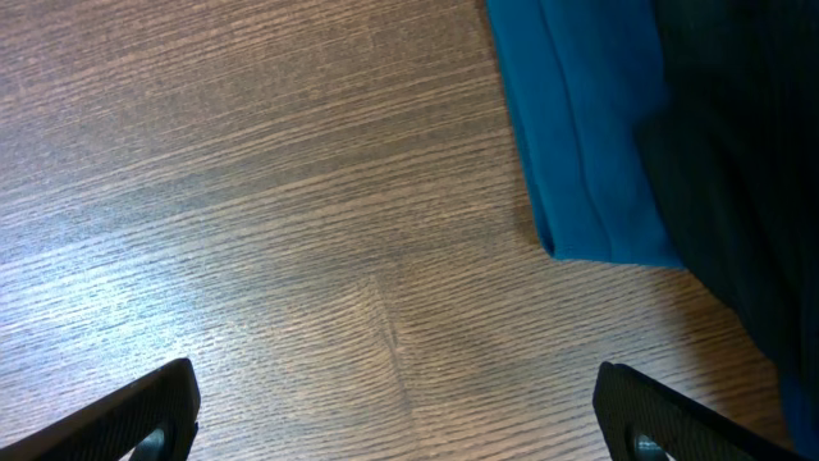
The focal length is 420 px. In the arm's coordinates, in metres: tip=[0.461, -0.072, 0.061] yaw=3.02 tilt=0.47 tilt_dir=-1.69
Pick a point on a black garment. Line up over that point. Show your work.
Black garment: at (730, 145)
Going straight down, the gripper lands at: (405, 324)
Offset right in the image ~ 0.107 m
Offset up in the image ~ 0.065 m
Image right, in the arm's axes = (cos(yaw), sin(yaw)) = (cos(3.02), sin(3.02)) = (-0.993, 0.121)
Image up, in the arm's axes = (-sin(yaw), cos(yaw)) = (-0.121, -0.993)
Move = offset right * image right + offset up * image up = 0.107 * (-0.993, 0.121) + 0.065 * (-0.121, -0.993) = (-0.114, -0.052) m
New position = tip + move = (0.461, -0.072) + (-0.114, -0.052) = (0.347, -0.124) m
Length of the move = sqrt((-0.114)**2 + (-0.052)**2) = 0.125 m
Lined up before the move (within 0.02 m)? 0.125 >= 0.02, so no
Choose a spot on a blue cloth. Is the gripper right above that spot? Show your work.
Blue cloth: at (579, 45)
Going straight down, the gripper lands at: (405, 324)
Offset right in the image ~ 0.064 m
Offset up in the image ~ 0.109 m
Image right, in the arm's axes = (cos(yaw), sin(yaw)) = (cos(3.02), sin(3.02)) = (-0.993, 0.121)
Image up, in the arm's axes = (-sin(yaw), cos(yaw)) = (-0.121, -0.993)
Move = offset right * image right + offset up * image up = 0.064 * (-0.993, 0.121) + 0.109 * (-0.121, -0.993) = (-0.077, -0.100) m
New position = tip + move = (0.461, -0.072) + (-0.077, -0.100) = (0.384, -0.172) m
Length of the move = sqrt((-0.077)**2 + (-0.100)**2) = 0.126 m
Lined up (within 0.02 m)? 0.126 >= 0.02, so no
